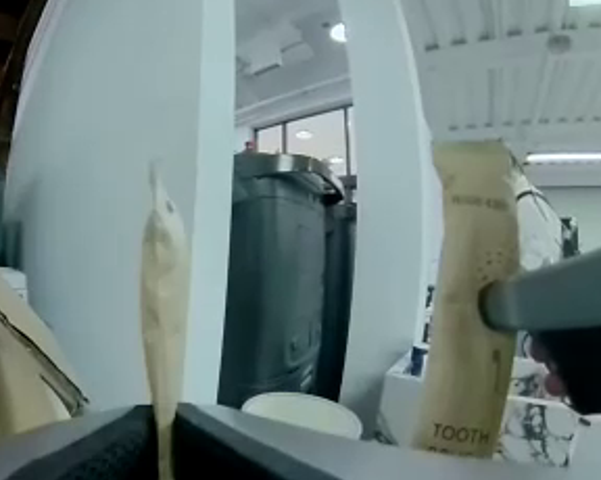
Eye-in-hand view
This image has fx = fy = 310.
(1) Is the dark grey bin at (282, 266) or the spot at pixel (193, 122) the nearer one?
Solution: spot at pixel (193, 122)
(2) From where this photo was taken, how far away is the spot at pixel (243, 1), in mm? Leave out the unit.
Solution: 4260
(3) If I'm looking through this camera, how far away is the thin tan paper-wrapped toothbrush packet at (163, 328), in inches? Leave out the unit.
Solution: 4
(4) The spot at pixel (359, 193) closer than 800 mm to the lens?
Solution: no
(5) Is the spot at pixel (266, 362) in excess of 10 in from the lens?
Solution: yes
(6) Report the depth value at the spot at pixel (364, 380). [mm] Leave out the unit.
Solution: 1189
